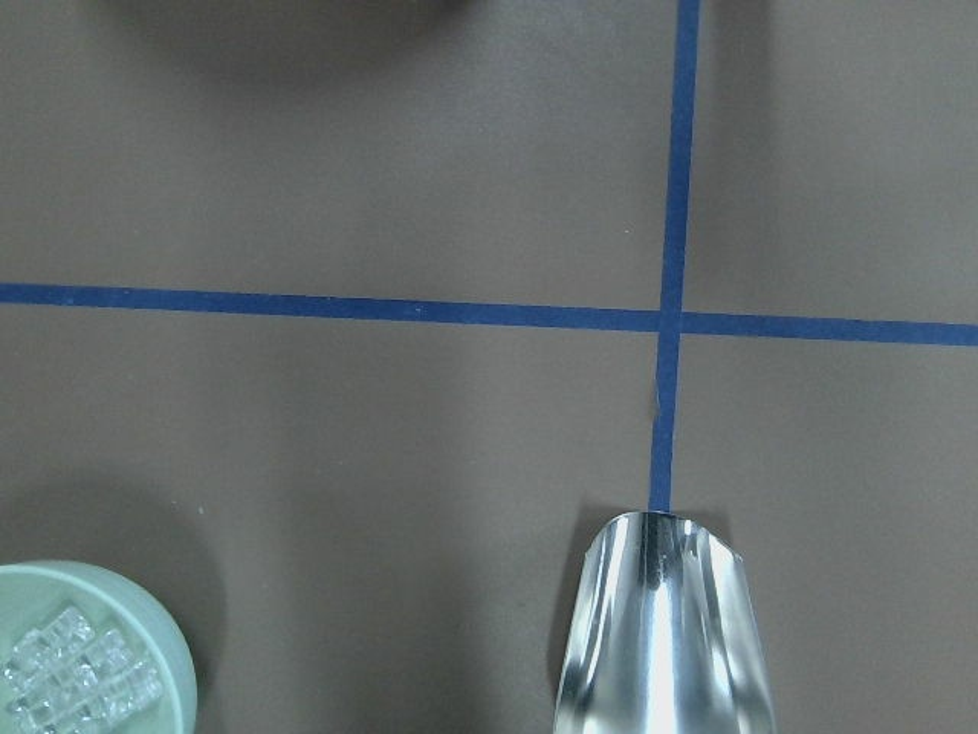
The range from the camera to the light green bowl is 339 millimetres.
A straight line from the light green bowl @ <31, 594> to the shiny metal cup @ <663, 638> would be 299 millimetres long.
